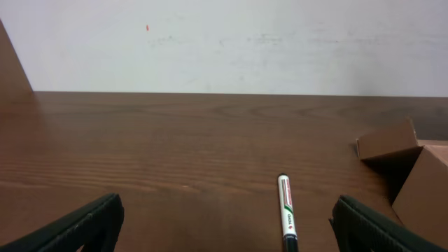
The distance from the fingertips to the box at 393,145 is 30.0 cm.
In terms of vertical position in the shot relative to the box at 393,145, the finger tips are further down.
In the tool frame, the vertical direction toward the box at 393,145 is down.
